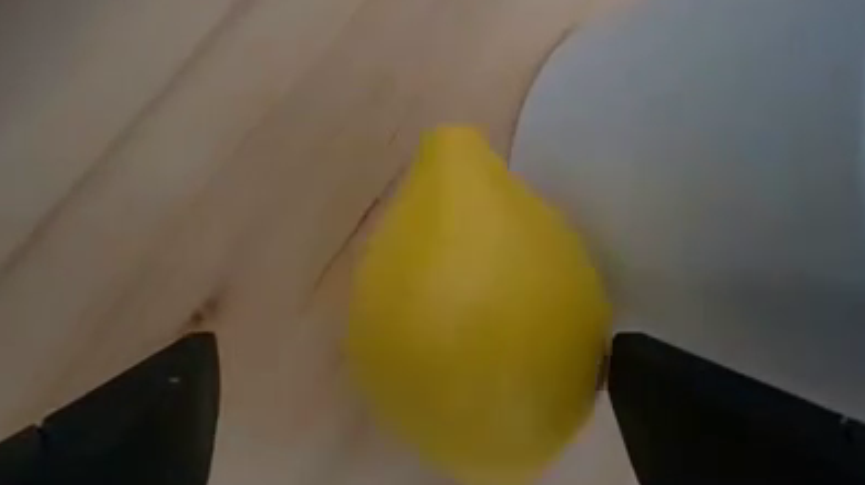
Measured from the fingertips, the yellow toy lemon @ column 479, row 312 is 13 mm away.
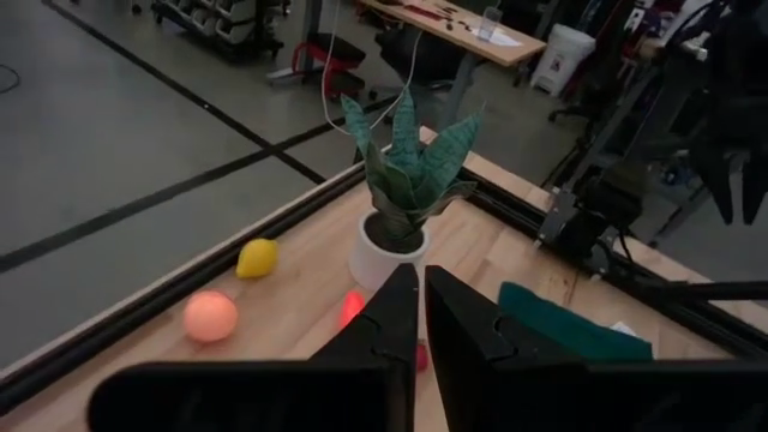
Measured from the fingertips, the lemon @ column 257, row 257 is 400 mm away.
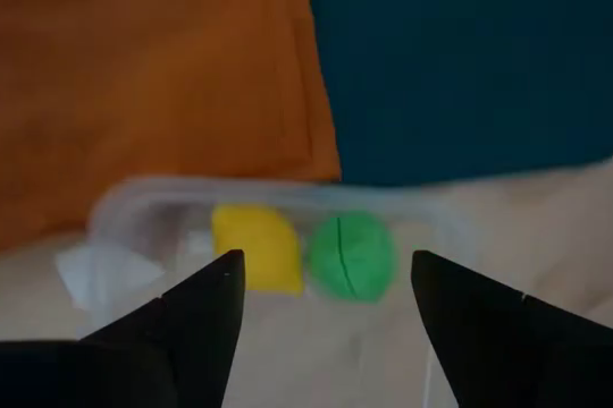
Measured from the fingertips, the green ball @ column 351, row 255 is 81 mm away.
